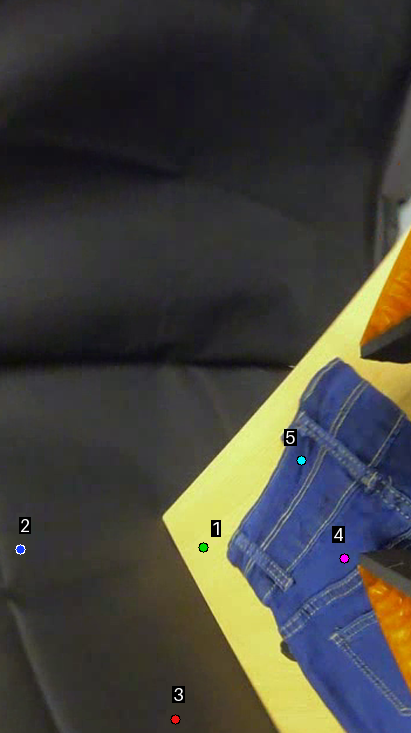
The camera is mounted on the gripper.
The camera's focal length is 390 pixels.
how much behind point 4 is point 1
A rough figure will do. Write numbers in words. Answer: twelve centimetres
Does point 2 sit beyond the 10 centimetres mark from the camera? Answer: yes
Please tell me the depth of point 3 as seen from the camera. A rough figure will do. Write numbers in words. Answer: twenty centimetres
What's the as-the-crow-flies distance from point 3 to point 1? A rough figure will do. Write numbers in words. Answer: sixteen centimetres
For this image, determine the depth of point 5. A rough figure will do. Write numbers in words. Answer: twenty-one centimetres
